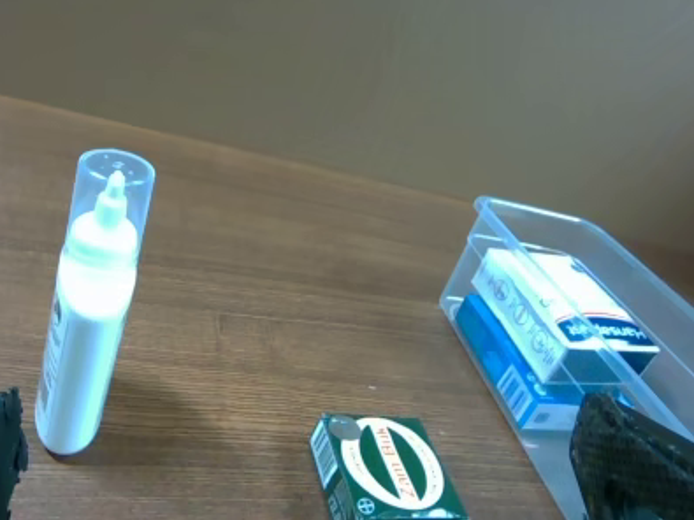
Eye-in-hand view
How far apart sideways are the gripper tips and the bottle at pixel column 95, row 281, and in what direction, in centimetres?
left: 7.9
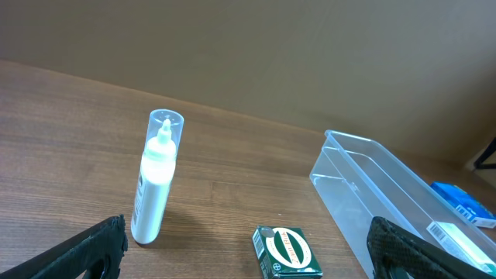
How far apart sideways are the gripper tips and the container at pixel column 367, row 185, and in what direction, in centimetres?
right: 16.6
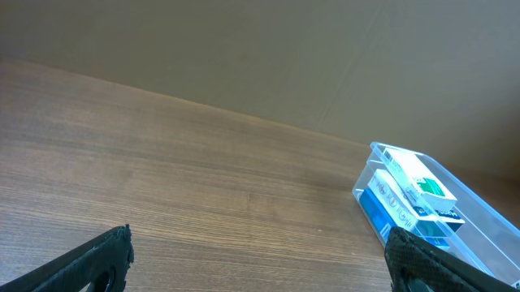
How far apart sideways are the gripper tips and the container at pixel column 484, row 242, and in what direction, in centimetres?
right: 30.2
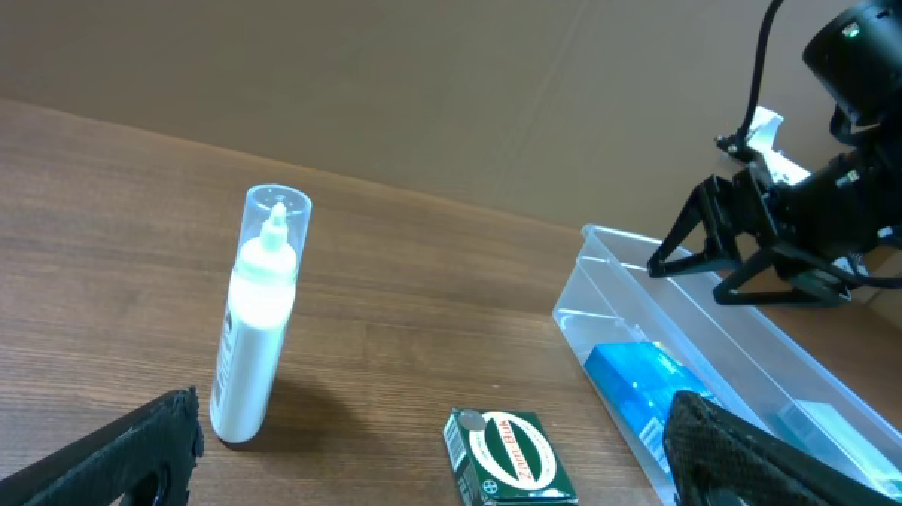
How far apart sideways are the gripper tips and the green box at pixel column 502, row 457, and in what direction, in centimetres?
right: 3.9
